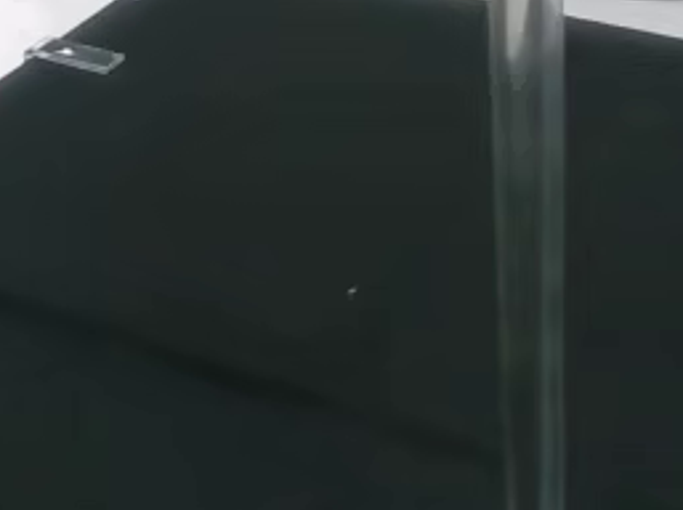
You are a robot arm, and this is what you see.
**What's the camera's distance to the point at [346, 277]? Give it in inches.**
Around 25.1 inches.

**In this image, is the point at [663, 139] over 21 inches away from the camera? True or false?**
True.

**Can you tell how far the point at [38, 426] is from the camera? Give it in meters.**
Around 0.562 meters.

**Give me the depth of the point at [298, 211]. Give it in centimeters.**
Around 67.8 centimeters.

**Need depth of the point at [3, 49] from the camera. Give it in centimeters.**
Around 246.7 centimeters.

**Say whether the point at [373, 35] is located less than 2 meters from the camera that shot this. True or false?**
True.

